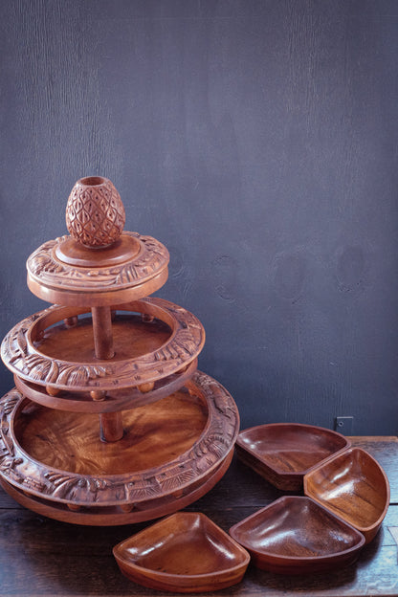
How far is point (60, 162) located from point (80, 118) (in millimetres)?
134

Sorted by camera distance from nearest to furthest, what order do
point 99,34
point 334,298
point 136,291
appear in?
point 136,291 → point 99,34 → point 334,298

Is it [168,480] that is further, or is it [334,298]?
[334,298]

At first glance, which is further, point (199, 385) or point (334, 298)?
point (334, 298)

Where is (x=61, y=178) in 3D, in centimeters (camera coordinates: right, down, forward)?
(-39, -34, 157)

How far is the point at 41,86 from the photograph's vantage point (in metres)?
1.48

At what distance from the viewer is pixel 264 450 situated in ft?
5.00

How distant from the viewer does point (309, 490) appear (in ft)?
4.43

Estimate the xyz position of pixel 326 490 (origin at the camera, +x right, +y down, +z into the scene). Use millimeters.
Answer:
(317, 476, 1387)

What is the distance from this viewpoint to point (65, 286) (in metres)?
1.11

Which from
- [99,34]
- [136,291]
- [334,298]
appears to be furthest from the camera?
[334,298]

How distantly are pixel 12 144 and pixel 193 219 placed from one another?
1.76 ft

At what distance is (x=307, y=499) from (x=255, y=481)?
0.16m

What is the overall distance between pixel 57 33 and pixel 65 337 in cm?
78

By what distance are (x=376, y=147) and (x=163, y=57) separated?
0.64 meters

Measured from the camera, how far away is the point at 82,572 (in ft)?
3.82

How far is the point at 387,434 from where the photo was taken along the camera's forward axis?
1.97 meters

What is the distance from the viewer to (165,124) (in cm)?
152

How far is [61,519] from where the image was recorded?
46.8 inches

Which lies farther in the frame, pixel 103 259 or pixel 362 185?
pixel 362 185

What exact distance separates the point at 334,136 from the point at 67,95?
29.0 inches

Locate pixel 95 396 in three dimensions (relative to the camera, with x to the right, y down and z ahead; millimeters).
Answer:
(-213, 202, 1149)

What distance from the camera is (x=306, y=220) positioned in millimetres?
1651
